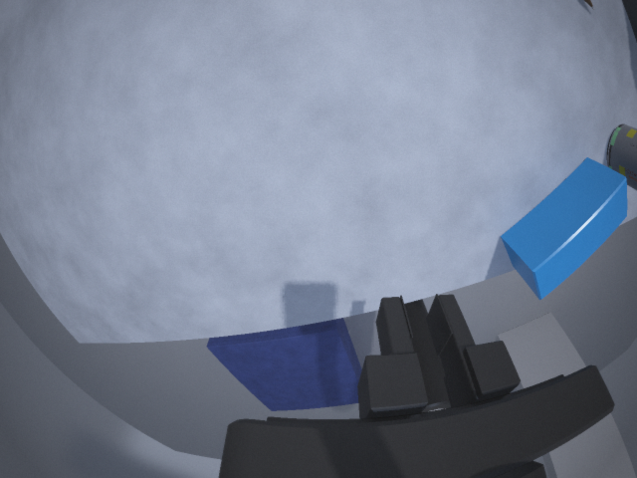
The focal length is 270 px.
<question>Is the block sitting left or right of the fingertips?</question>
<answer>Right, judging by the image.</answer>
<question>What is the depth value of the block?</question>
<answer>Approximately 13 cm.</answer>
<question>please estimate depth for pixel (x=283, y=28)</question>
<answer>I'd say 11 cm.</answer>
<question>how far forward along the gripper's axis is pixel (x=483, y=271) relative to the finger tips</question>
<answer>Pixel (x=483, y=271) is 6 cm ahead.</answer>
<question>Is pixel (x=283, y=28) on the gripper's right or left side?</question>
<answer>For pixel (x=283, y=28), it's left.</answer>
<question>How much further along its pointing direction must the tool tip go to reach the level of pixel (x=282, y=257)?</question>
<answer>Around 6 cm forward.</answer>
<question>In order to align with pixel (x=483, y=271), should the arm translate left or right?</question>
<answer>That's right.</answer>
